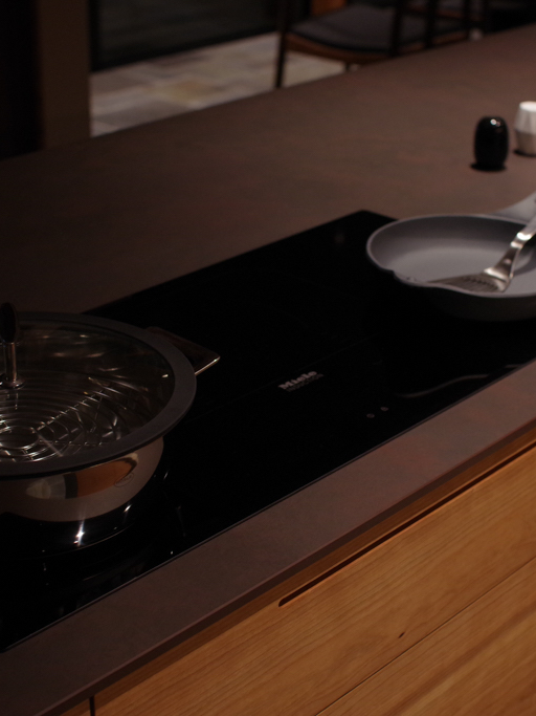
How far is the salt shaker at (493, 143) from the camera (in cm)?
202.1
